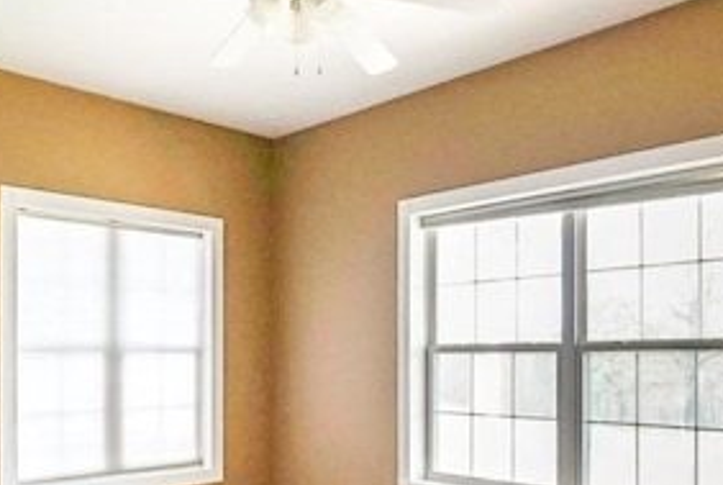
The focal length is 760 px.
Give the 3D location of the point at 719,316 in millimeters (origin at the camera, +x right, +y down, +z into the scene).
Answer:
(1559, 327, 3186)

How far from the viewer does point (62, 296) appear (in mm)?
4498

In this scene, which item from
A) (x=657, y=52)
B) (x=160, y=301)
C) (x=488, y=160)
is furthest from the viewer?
(x=160, y=301)

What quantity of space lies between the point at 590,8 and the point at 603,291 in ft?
4.20

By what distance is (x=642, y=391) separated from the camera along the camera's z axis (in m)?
3.43

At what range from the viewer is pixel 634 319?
3509mm

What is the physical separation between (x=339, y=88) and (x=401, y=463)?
220 centimetres

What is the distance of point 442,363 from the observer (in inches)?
174

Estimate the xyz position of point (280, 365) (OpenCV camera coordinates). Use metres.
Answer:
(-0.56, 0.88, 5.27)

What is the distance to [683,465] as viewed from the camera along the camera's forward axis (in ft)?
10.5

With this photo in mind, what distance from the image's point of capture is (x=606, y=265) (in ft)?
12.0

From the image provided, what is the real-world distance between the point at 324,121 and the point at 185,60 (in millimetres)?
1208

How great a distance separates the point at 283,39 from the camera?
3.77 metres

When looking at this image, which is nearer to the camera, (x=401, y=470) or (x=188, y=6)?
(x=188, y=6)

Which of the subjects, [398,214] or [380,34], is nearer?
[380,34]

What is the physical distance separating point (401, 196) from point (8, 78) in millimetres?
2211

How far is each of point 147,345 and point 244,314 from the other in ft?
2.33

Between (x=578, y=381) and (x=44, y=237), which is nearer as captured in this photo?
(x=578, y=381)

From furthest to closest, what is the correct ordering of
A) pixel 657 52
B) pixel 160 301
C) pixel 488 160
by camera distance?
1. pixel 160 301
2. pixel 488 160
3. pixel 657 52

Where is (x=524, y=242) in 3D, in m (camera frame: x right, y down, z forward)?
(0.89, 0.01, 4.08)

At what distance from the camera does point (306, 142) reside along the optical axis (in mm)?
5303

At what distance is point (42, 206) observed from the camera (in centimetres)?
439

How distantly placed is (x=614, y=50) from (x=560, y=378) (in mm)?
1590
